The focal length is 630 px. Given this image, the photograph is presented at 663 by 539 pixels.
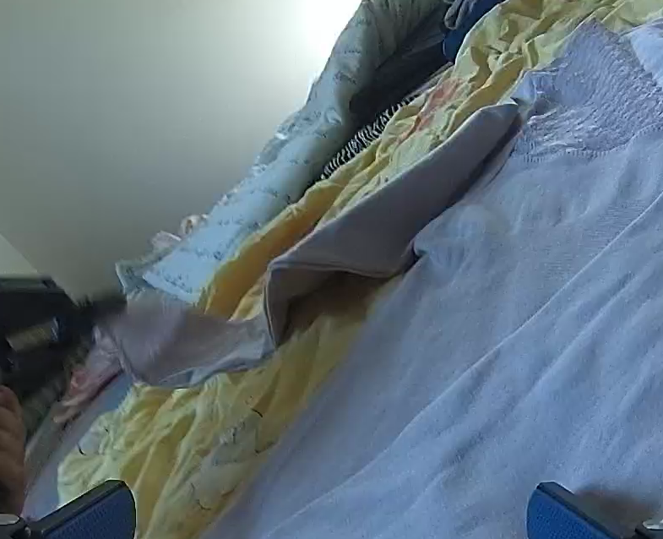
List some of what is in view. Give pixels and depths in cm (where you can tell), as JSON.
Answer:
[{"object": "yellow flowered bedspread", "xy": [197, 440], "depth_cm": 38.9}, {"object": "printed quilt", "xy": [263, 170]}]

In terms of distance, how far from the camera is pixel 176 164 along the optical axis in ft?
7.151

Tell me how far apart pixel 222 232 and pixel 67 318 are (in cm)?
69.2

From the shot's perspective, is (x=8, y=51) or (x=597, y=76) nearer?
(x=597, y=76)

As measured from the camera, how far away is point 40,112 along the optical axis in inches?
82.91

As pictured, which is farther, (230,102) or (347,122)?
(230,102)

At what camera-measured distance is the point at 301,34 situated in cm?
204.8

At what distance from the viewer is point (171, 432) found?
0.419 meters

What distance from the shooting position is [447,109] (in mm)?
523

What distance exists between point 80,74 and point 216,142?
566mm

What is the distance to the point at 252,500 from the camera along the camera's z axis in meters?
0.266

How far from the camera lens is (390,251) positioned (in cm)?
35.2

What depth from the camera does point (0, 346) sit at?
0.313 m

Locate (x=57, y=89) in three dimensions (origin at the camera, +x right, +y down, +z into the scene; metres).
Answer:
(-0.988, -0.674, 2.082)

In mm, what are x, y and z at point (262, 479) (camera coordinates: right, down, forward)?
(-32, 95, 275)

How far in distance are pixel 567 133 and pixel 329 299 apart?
0.173 m

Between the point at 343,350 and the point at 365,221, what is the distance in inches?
2.98

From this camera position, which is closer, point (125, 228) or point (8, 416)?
point (8, 416)
